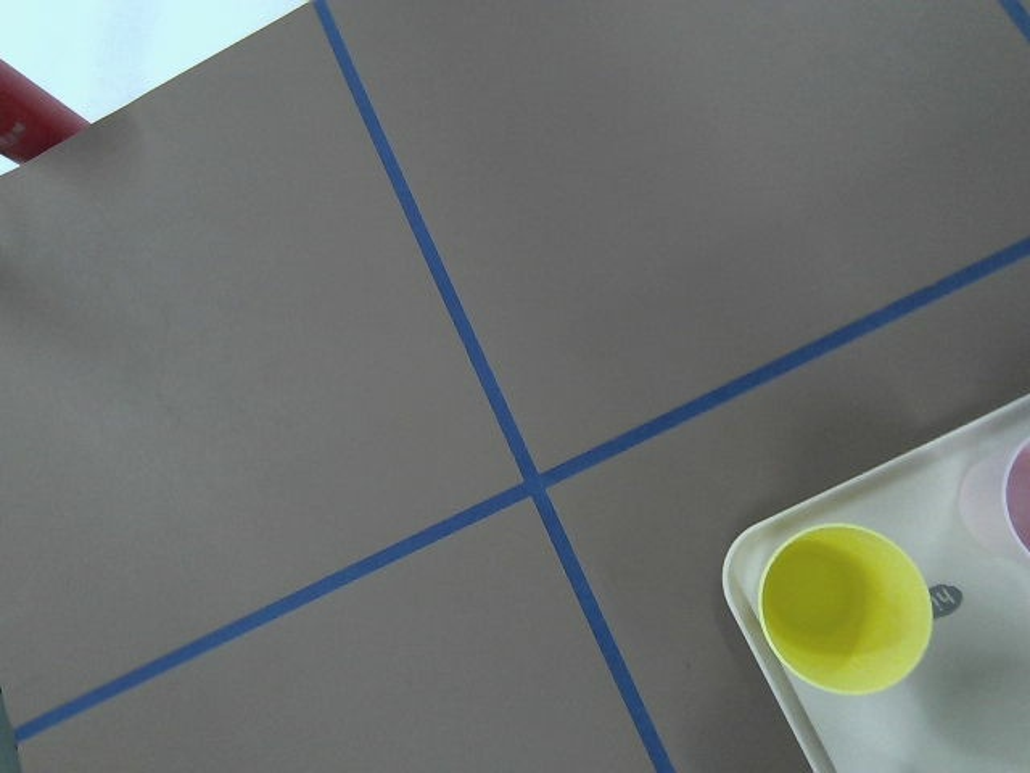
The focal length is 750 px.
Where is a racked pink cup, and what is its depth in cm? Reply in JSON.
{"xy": [1006, 490], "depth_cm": 34.3}
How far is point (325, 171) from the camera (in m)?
0.535
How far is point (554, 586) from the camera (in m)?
0.456
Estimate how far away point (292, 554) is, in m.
0.490
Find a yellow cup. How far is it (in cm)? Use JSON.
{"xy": [845, 611], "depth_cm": 42.2}
